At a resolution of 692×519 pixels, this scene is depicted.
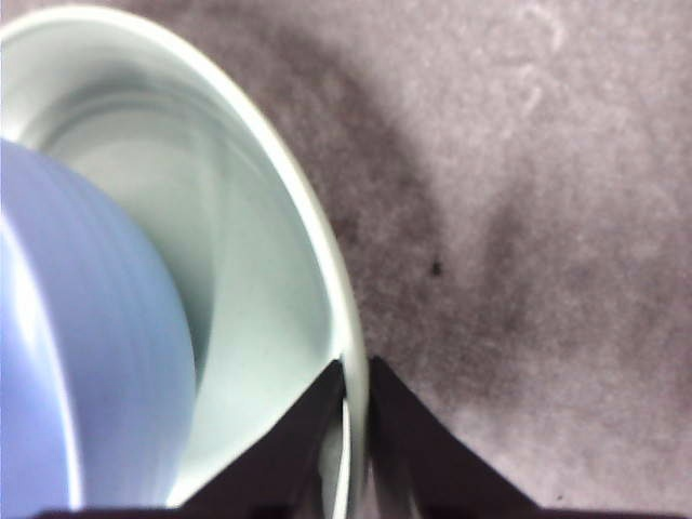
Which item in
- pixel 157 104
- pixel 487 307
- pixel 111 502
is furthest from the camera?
pixel 157 104

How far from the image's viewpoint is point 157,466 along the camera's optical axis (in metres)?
0.11

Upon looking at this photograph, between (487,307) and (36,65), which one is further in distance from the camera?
(36,65)

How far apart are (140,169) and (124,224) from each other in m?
0.04

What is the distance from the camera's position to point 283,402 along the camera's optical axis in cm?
13.6

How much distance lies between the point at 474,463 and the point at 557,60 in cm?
8.2

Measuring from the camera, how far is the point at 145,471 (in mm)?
103

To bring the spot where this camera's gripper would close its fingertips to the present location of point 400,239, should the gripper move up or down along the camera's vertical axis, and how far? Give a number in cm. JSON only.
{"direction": "up", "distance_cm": 3.4}

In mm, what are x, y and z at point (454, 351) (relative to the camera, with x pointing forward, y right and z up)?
(120, 25, -23)

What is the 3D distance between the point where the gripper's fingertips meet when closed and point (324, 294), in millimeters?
22

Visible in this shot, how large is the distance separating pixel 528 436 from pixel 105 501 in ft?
0.30

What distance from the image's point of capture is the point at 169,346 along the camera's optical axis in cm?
11.3

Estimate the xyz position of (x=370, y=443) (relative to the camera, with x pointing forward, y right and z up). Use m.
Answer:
(0.109, 0.004, -0.042)

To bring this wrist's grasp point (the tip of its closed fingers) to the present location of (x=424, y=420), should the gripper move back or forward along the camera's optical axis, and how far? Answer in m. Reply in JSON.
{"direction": "back", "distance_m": 0.034}

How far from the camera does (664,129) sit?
0.317 ft

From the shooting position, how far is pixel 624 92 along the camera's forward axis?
99mm

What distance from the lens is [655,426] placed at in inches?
4.06

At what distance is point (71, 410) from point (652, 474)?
0.380 feet

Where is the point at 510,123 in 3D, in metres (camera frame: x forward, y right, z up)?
(0.109, 0.035, 0.030)

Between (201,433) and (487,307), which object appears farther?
(201,433)

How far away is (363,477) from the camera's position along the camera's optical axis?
106mm

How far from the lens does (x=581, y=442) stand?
11.0 cm

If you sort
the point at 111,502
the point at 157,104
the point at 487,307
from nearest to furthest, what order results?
the point at 111,502 → the point at 487,307 → the point at 157,104

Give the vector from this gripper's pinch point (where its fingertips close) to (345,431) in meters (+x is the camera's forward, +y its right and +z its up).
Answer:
(-0.011, -0.003, -0.010)

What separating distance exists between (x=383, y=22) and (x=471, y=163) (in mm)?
41

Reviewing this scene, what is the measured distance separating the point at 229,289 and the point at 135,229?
3.1cm

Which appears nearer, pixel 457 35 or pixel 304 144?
pixel 457 35
